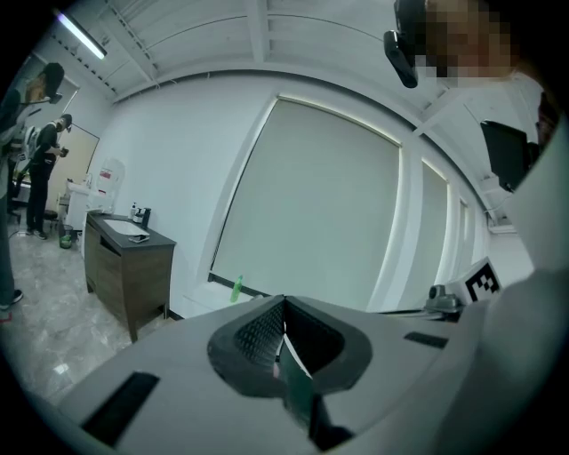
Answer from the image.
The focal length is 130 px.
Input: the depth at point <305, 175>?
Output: 114.6 centimeters
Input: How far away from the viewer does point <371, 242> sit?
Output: 113.8 centimeters
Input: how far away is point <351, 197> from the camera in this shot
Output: 114.5 centimeters
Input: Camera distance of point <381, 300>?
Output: 101.2 centimeters
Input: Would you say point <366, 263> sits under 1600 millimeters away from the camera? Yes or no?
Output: yes
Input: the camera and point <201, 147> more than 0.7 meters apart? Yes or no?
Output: yes
